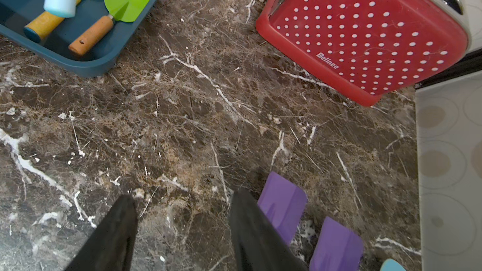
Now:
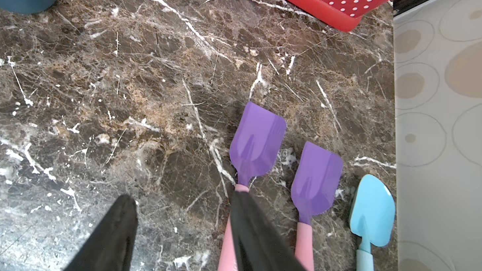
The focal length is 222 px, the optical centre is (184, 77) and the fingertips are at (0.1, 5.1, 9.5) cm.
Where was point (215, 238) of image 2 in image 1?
out of view
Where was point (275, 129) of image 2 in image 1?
[296, 200]
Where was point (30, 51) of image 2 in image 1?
[87, 108]
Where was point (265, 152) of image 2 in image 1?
[285, 222]
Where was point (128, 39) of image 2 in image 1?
[167, 101]
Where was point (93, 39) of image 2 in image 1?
[138, 100]
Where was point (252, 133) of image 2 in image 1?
[273, 201]
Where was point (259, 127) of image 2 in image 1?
[280, 196]
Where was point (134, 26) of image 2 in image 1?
[172, 90]
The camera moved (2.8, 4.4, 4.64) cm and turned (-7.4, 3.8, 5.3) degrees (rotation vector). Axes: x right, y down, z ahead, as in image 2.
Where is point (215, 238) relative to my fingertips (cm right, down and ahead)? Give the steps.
Same point in image 1: out of view, so can't triangulate
Depth ~ 27.1 cm
Right of the camera ~ 3.8 cm
Down from the camera ~ 18.4 cm
Offset = (right, down, depth) - fingertips = (3.8, 18.4, 27.1) - (0.1, 5.1, 9.5) = (3.7, 13.3, 17.6) cm
Would closing now pinch that exact spot? no
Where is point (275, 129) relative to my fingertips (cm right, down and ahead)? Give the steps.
Same point in image 1: (296, 200)
Lens distortion: small, but non-square pixels can throw off triangulation
Depth ~ 30.9 cm
Right of the camera ~ 12.8 cm
Down from the camera ~ 6.7 cm
Offset = (right, down, depth) - fingertips = (12.8, 6.7, 30.9) - (0.1, 5.1, 9.5) = (12.7, 1.6, 21.4) cm
Would closing now pinch that exact spot? no
